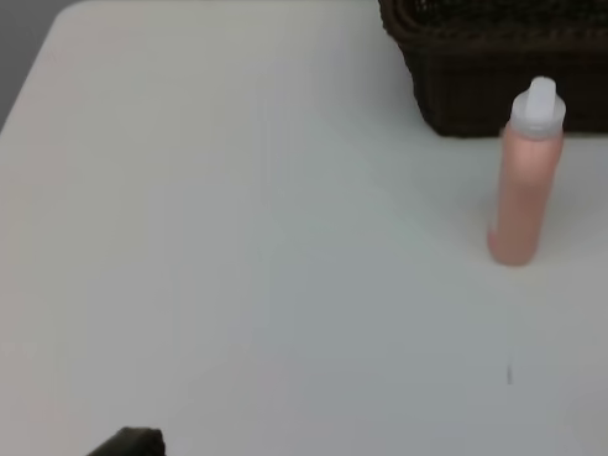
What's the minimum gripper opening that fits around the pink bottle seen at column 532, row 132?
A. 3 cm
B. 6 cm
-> A
